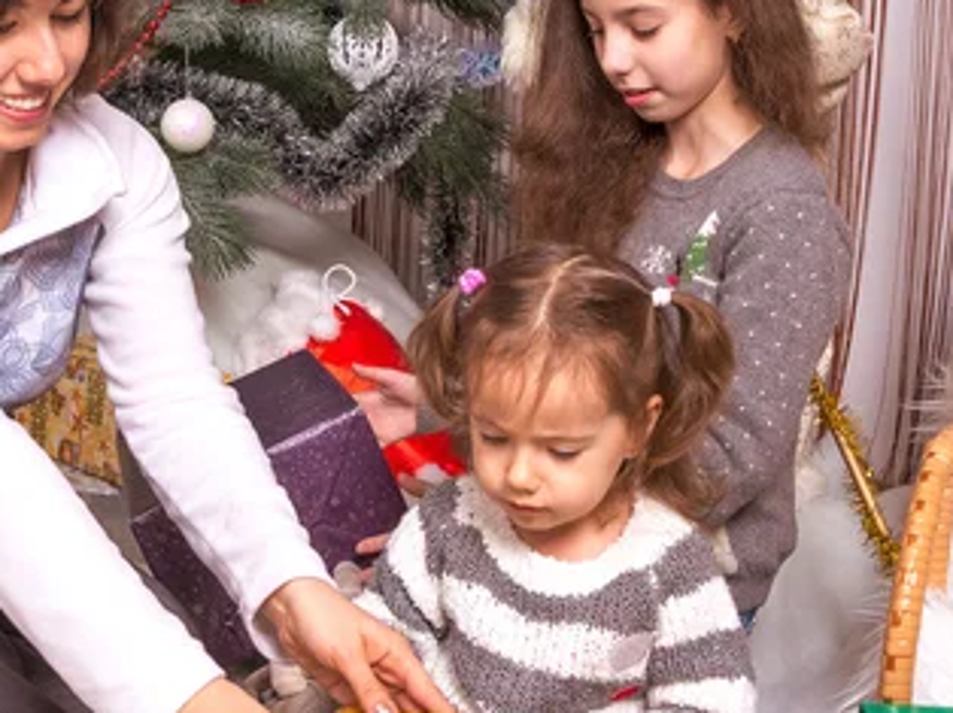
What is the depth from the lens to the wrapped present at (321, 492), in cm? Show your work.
Opposite edges: (119, 442), (244, 676)
Actual size across the line of sight ≈ 25.7 cm
Size in pixels = √((244 − 119)² + (676 − 442)²) = 265 px
Focal length ≈ 1610 px
Distance = focal length × actual size ÷ size in pixels = 1610 × 25.7 ÷ 265 = 156.1 cm
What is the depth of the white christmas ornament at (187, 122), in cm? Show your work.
Opposite edges: (190, 95), (189, 156)
Actual size across the line of sight ≈ 7.3 cm
Size in pixels = √((190 − 189)² + (156 − 95)²) = 61 px
Distance = focal length × actual size ÷ size in pixels = 1610 × 7.3 ÷ 61 = 192.7 cm
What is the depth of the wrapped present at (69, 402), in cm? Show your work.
Opposite edges: (79, 333), (117, 488)
Actual size across the line of sight ≈ 21.0 cm
Size in pixels = √((117 − 79)² + (488 − 333)²) = 160 px
Distance = focal length × actual size ÷ size in pixels = 1610 × 21.0 ÷ 160 = 211.3 cm
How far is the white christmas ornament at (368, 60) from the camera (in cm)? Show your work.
Opposite edges: (327, 54), (400, 54)
Actual size across the line of sight ≈ 9.2 cm
Size in pixels = 400 − 327 = 73 px
Distance = focal length × actual size ÷ size in pixels = 1610 × 9.2 ÷ 73 = 202.9 cm
